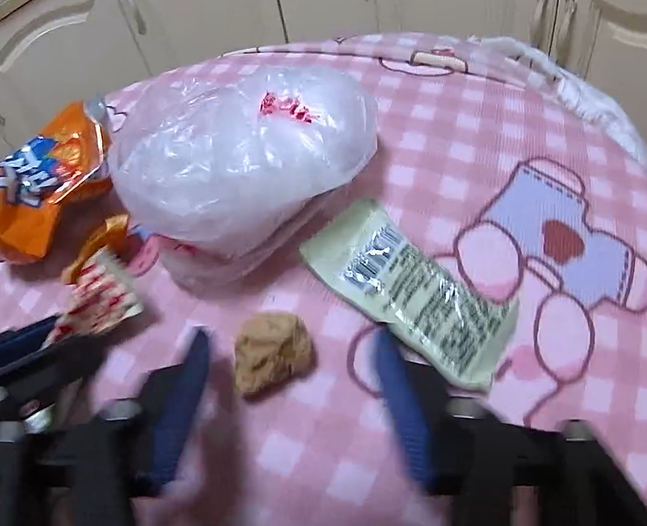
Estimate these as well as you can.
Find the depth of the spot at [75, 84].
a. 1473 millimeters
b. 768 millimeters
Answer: b. 768 millimeters
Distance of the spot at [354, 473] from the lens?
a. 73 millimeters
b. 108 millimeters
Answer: b. 108 millimeters
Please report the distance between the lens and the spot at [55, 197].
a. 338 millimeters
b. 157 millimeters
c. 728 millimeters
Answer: b. 157 millimeters
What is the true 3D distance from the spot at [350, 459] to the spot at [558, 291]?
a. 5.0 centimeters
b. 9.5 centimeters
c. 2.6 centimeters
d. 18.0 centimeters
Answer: b. 9.5 centimeters
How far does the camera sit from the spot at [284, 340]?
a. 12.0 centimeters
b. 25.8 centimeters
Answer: a. 12.0 centimeters
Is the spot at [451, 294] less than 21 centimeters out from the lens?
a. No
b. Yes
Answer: b. Yes
